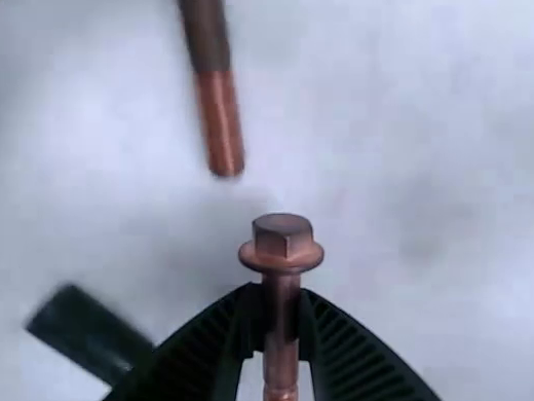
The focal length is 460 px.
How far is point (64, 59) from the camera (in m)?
0.114
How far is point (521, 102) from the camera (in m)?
0.118
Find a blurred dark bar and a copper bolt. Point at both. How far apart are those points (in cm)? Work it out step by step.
Blurred dark bar: at (85, 332), depth ~ 13.4 cm
Copper bolt: at (281, 251), depth ~ 11.6 cm
Offset across the image ~ 6.2 cm
Depth offset = 13.4 - 11.6 = 1.8 cm
Straight-line distance = sqrt(offset across the image**2 + depth offset**2) = sqrt(6.2**2 + 1.8**2) = 6.5 cm
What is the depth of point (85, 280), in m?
0.146
